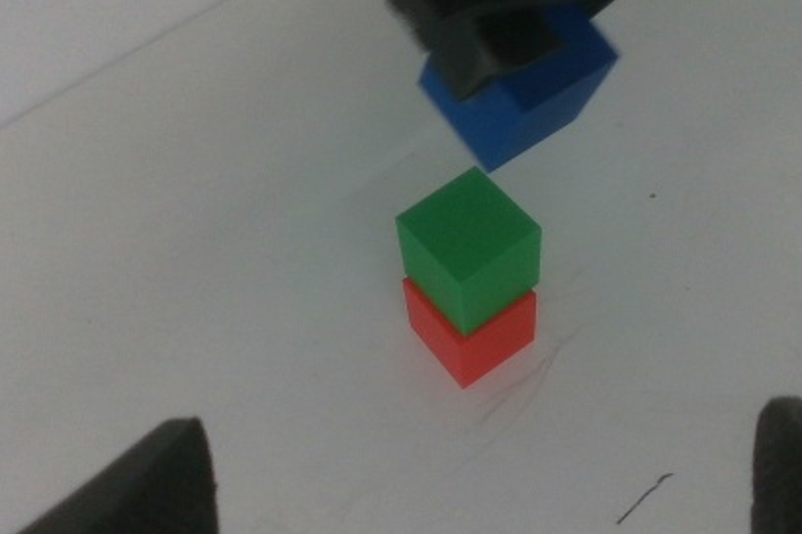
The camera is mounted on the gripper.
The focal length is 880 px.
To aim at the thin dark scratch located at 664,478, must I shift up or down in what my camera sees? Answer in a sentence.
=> In image space, the end effector points at the thin dark scratch located at 664,478 after moving down.
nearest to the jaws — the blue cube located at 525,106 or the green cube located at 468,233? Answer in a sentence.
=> Of the blue cube located at 525,106 and the green cube located at 468,233, the manipulator's fingertips sit nearer to the blue cube.
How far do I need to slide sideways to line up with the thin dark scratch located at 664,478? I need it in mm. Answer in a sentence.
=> Measured left/right from the fingertips, the thin dark scratch located at 664,478 sits 99 millimeters to the right.
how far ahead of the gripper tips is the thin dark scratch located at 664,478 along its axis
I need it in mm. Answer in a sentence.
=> The forward offset of the thin dark scratch located at 664,478 from the gripper's fingertips along the tool axis is 274 millimeters.
